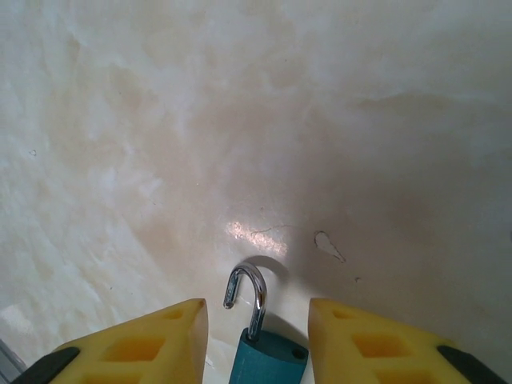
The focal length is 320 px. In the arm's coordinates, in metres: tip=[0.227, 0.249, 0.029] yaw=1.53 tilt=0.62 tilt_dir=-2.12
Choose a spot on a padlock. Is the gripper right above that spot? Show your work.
Padlock: pixel (267, 359)
Going straight down, the gripper lands at: (288, 287)
Gap right in the picture ≈ -0.002 m
Gap up in the picture ≈ -0.023 m
Picture right, in the arm's axes = (cos(yaw), sin(yaw)) = (cos(1.53), sin(1.53)) = (0.041, 0.999)
Picture up, in the arm's axes = (-sin(yaw), cos(yaw)) = (-0.999, 0.041)
Move = gap right · picture right + gap up · picture up = -0.002 · (0.041, 0.999) + (-0.023) · (-0.999, 0.041) = (0.023, -0.003) m
Goal = tip + move = (0.227, 0.249) + (0.023, -0.003) = (0.250, 0.246) m
Distance to move = √(0.023² + (-0.003)²) = 0.023 m
Lined up (within 0.02 m)? 0.023 ≥ 0.02, so no
